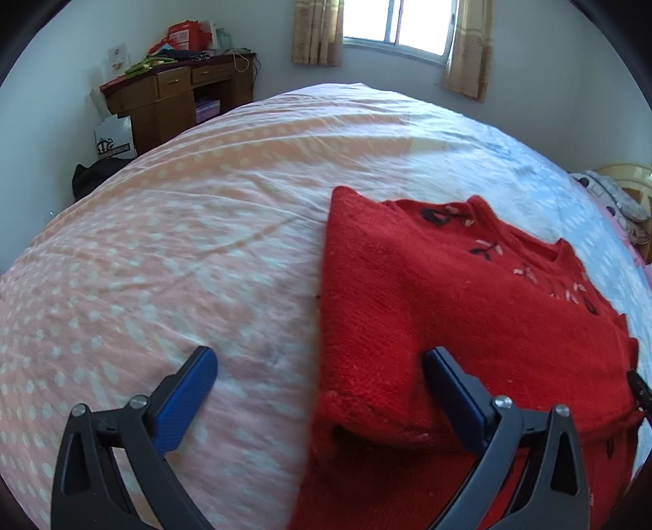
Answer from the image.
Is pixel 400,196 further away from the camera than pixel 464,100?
No.
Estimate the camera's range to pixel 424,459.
About 76 millimetres.
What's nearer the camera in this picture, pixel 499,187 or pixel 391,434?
Pixel 391,434.
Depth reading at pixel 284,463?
About 79 millimetres.
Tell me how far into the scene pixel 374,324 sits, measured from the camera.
About 102 millimetres.
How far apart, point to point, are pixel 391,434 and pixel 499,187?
About 358 millimetres.
